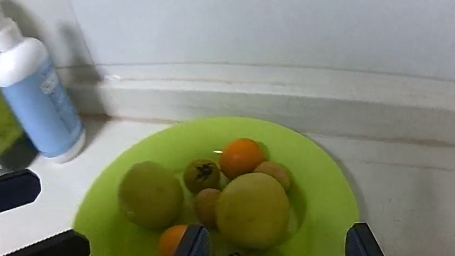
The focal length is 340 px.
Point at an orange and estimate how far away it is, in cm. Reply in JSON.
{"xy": [243, 153], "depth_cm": 25.8}
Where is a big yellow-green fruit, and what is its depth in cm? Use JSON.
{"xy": [252, 209], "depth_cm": 20.4}
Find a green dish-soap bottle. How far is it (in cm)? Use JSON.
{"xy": [8, 148], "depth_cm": 28.0}
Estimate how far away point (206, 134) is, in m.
0.297
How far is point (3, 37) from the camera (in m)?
0.211
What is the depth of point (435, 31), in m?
0.231
